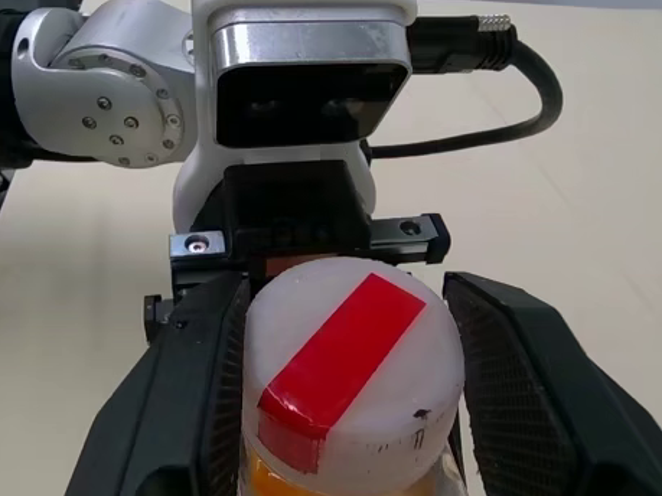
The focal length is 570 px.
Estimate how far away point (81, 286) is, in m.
0.318
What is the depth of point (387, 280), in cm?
9.8
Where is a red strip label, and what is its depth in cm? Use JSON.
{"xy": [315, 388], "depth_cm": 8.3}
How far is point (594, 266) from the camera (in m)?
0.366
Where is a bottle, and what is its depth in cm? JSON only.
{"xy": [352, 495], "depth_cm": 8.7}
